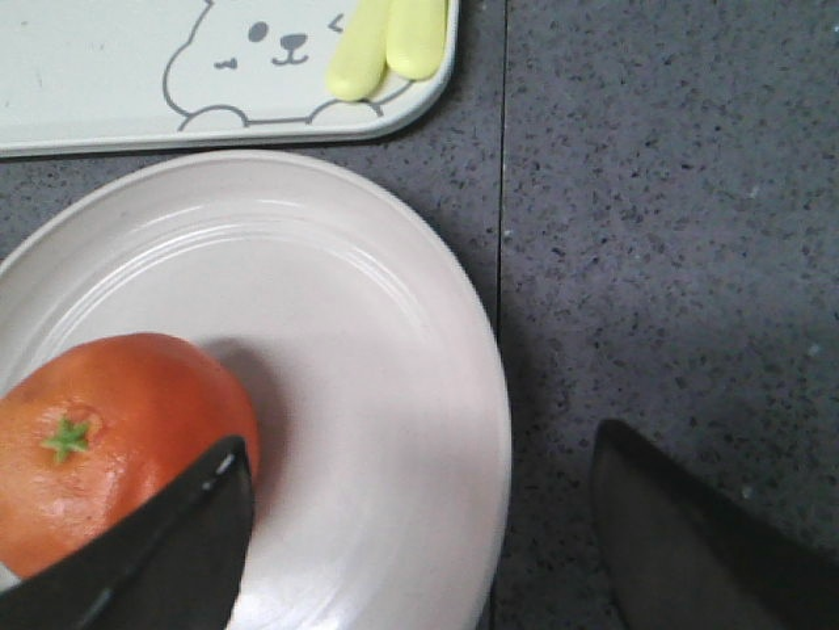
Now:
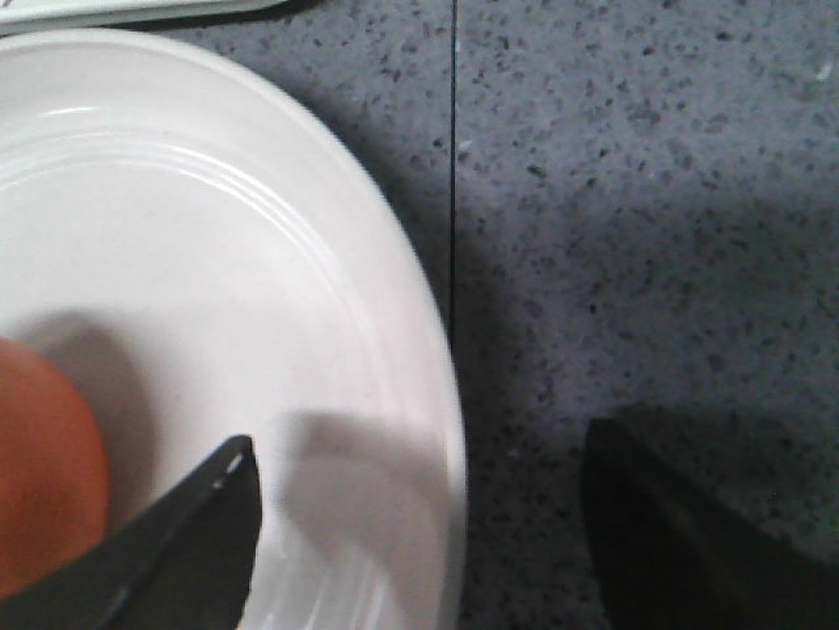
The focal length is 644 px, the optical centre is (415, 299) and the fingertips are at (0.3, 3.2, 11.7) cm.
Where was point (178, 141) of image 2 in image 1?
[310, 224]
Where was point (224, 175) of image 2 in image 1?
[341, 248]
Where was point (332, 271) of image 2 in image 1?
[417, 315]
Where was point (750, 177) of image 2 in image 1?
[704, 261]
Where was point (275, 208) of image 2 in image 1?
[377, 271]
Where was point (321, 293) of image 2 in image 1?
[408, 330]
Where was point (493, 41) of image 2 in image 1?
[529, 164]
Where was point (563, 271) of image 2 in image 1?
[576, 319]
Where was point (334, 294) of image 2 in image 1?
[418, 330]
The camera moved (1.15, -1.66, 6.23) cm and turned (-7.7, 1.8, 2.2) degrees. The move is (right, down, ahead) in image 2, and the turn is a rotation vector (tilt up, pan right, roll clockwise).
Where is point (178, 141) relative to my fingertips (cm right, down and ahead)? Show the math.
Match in image 1: (310, 224)
Lens distortion: small
Without the rotation = (310, 224) rotated by (7.7, -1.8, -2.2) degrees = (282, 138)
Disparity in x = 282 - 178 = 104 px
Pixels from centre = 282 - 415 = -133 px
Depth = (focal length * move right - pixels from centre * move ahead) / disparity = (644 * 1.15 - (-133) * 6.23) / 104 = (740.6 - (-828.59)) / 104 = 1569.19 / 104 = 15.1 cm
Right of the camera = (x - centre x) * depth / focal length = (178 - 415) * 15.1 / 644 = -5.6 cm
Down from the camera = (y - centre y) * depth / focal length = (141 - 299) * 15.1 / 644 = -3.7 cm
Offset = (right, down, depth) - fingertips = (-5.6, -3.7, 15.1) - (0.3, 3.2, 11.7) = (-5.9, -6.9, 3.4) cm
Would the fingertips close on that exact spot? no
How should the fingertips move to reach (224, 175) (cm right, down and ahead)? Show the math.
Match in image 1: (341, 248)
Lens distortion: small
Without the rotation = (341, 248) rotated by (7.7, -1.8, -2.2) degrees = (315, 162)
Disparity in x = 315 - 224 = 91 px
Pixels from centre = 315 - 415 = -100 px
Depth = (focal length * move right - pixels from centre * move ahead) / disparity = (644 * 1.15 - (-100) * 6.23) / 91 = (740.6 - (-623)) / 91 = 1363.6 / 91 = 15.0 cm
Right of the camera = (x - centre x) * depth / focal length = (224 - 415) * 15.0 / 644 = -4.4 cm
Down from the camera = (y - centre y) * depth / focal length = (175 - 299) * 15.0 / 644 = -2.9 cm
Offset = (right, down, depth) - fingertips = (-4.4, -2.9, 15.0) - (0.3, 3.2, 11.7) = (-4.7, -6.1, 3.3) cm
Would the fingertips close on that exact spot? no
